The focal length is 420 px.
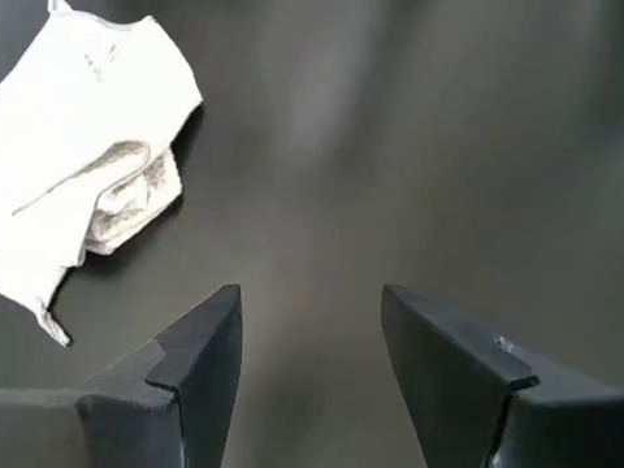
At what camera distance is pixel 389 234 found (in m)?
0.303

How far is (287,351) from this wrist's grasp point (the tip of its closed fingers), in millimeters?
172

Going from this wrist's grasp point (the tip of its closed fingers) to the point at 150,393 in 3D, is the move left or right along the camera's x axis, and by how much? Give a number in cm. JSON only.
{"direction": "left", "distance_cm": 2.3}

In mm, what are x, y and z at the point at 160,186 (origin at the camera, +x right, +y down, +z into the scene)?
(-105, -33, 284)

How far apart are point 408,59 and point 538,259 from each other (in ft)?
0.606

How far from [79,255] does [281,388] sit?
0.493 ft

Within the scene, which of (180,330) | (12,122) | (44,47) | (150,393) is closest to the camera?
(150,393)

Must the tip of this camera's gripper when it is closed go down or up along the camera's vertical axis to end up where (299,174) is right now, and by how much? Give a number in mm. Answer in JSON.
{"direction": "up", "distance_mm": 64}

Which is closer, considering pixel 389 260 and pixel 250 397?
pixel 250 397

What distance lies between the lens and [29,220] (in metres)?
0.244

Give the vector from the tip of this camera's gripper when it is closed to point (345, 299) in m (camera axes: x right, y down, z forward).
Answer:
(0.021, 0.024, 0.176)

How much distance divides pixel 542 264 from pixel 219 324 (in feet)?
0.943

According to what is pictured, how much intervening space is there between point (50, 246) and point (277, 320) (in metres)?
0.149

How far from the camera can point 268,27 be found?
35.2 centimetres

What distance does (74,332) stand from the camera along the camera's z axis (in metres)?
0.263

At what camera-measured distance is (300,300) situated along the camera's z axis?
0.928 ft

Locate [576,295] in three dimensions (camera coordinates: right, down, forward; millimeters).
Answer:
(179, 42, 301)

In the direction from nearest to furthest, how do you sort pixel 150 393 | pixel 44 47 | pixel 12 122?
pixel 150 393
pixel 12 122
pixel 44 47

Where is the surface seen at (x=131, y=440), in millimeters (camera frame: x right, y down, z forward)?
(-19, 21, 42)

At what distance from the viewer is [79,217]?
24.0cm

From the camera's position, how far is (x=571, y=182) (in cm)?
32.8

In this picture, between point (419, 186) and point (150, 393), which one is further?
point (419, 186)

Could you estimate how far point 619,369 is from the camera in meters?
0.287

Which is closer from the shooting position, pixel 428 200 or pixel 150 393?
pixel 150 393

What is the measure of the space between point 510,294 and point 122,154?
27.3 centimetres

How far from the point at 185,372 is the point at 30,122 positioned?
0.876 feet

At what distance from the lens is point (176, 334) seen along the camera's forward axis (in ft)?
0.247
